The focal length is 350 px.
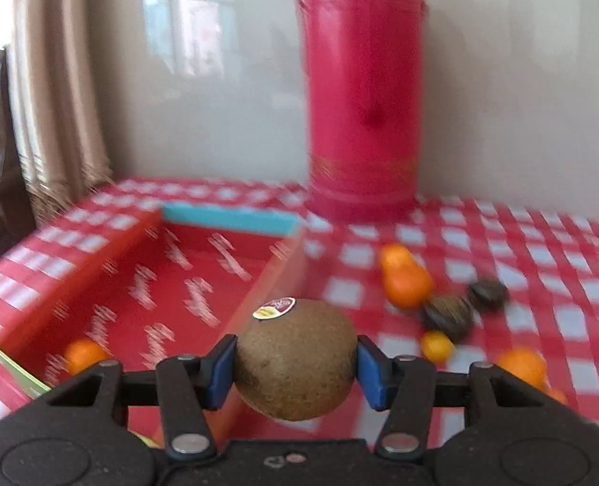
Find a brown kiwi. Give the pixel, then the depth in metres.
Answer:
(296, 359), 0.104 metres

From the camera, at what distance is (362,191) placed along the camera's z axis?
40.5 centimetres

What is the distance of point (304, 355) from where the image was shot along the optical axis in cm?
10.5

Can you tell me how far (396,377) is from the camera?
3.55 inches

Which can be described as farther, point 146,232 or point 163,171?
point 163,171

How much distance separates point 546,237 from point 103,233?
592 millimetres

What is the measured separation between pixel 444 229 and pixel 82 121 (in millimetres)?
667

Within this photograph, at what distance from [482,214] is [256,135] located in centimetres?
37.6

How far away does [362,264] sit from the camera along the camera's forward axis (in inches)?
13.95

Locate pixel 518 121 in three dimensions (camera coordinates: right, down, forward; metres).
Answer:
(0.322, -0.182, 0.428)

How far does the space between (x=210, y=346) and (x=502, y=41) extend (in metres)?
0.526

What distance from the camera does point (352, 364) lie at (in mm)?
112

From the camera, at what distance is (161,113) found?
60.4cm

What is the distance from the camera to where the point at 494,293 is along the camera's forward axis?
268mm

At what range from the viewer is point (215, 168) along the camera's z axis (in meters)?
0.624

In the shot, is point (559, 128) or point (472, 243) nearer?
point (472, 243)

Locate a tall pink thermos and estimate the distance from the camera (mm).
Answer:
[363, 77], 336 mm

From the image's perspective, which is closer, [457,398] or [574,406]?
[457,398]

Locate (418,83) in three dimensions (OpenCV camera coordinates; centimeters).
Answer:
(13.7, -18.5, 36.3)

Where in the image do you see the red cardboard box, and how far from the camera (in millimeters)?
[229, 221], 346 millimeters
